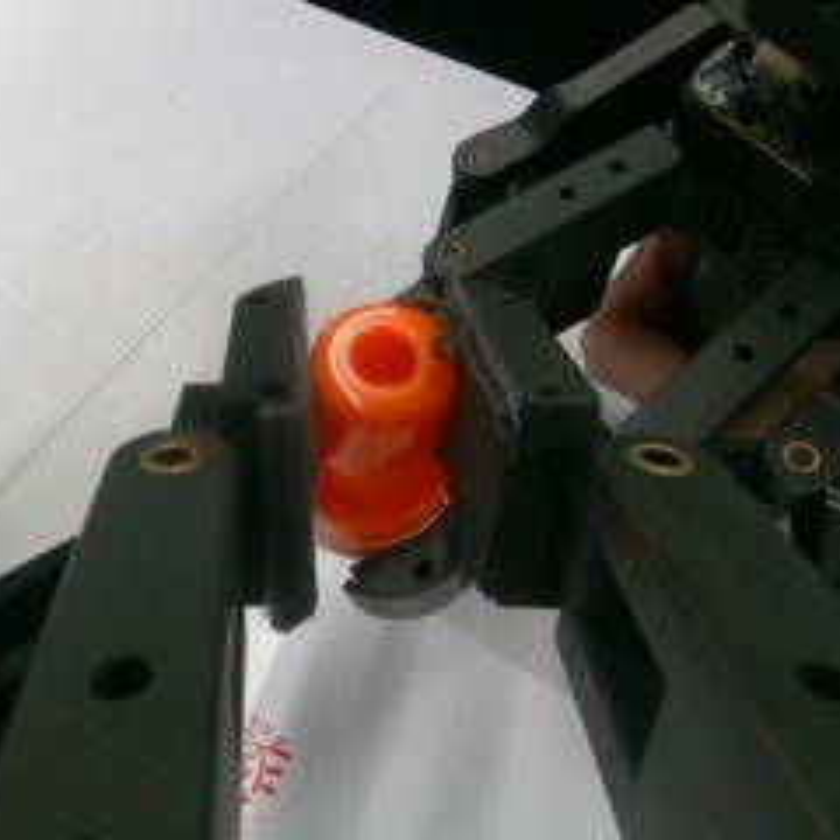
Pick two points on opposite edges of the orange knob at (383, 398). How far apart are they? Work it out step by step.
Physical size ~ 3.3 cm
Edge pixels: (383, 306), (383, 547)
Size in the image = 547 - 306 = 241 px
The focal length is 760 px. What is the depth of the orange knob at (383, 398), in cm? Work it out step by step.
Distance = focal length * physical size / size in the image = 760 * 3.3 / 241 = 10.4 cm
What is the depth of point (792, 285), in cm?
11.7
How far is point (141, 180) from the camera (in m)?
0.28
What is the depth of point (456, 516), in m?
0.09
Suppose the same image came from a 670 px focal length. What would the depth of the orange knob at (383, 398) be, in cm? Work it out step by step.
Distance = focal length * physical size / size in the image = 670 * 3.3 / 241 = 9.2 cm
